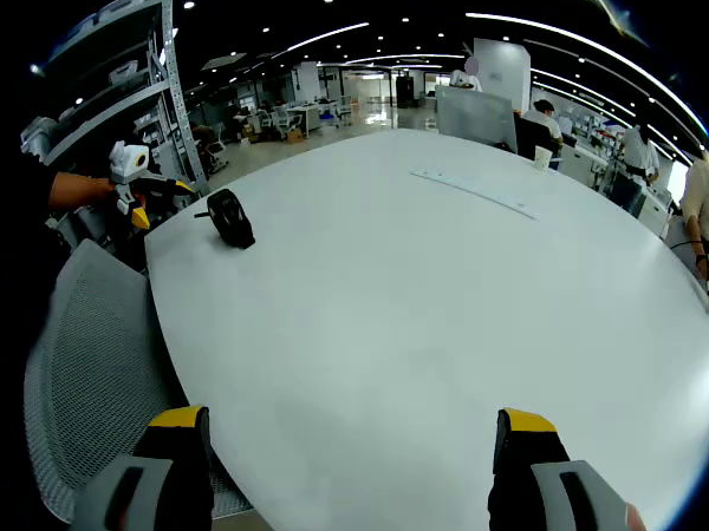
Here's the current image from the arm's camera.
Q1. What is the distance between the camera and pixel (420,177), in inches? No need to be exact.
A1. Depth: 19 inches.

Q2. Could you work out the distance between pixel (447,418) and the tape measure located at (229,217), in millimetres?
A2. The distance is about 389 millimetres.

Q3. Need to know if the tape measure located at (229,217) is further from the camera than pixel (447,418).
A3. yes

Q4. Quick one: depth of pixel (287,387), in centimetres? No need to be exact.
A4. I'd say 19 centimetres.

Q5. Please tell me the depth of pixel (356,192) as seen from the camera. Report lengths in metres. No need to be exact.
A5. Close to 0.45 metres.

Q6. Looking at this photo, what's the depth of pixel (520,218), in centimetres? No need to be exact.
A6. That's 36 centimetres.

